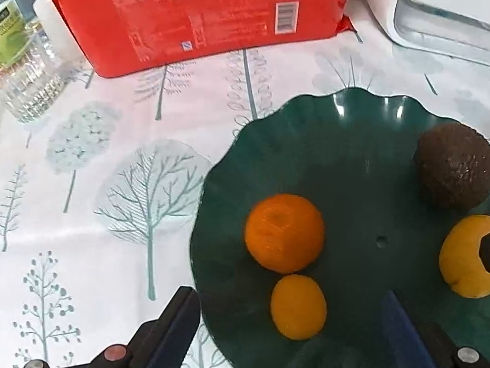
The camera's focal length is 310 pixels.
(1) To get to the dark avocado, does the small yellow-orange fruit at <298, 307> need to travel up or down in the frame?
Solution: Up
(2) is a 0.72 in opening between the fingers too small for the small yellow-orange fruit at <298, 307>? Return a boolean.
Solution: True
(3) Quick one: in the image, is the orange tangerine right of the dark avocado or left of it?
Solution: Left
